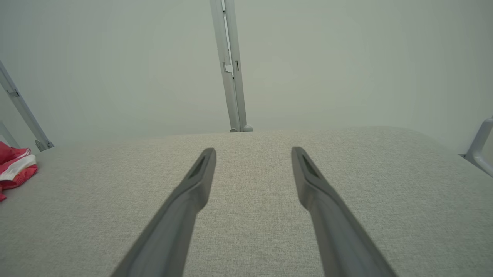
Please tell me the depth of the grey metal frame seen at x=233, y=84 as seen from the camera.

about 729 mm

